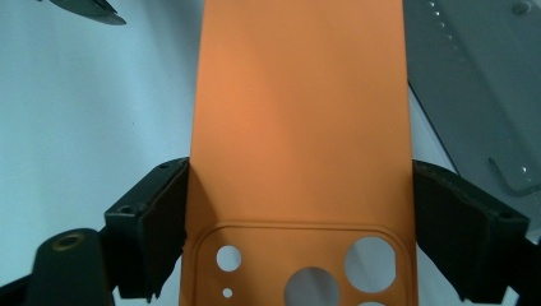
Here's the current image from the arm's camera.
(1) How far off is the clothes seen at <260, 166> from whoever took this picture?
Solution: I don't see any clothes in this image.
(2) Give a pixel on the case, and its distance along the optical axis in inches.
Solution: <300, 96>, 3.3 in
(3) Checking: how far is the point at <431, 214> from my camera right now?
Solution: Approximately 2.9 in.
